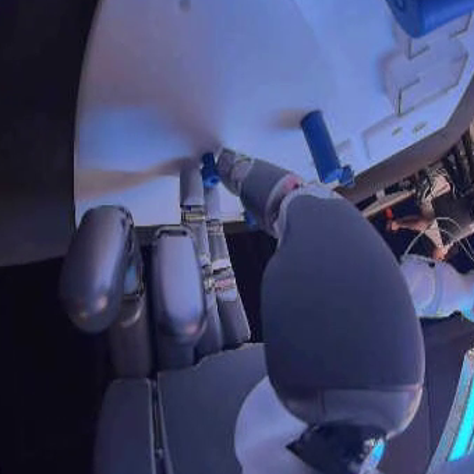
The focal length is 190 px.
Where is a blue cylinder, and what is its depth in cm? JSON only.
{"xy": [317, 134], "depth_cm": 11.0}
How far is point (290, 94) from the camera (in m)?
0.10
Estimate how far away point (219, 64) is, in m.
0.07
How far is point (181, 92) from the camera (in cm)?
7.8
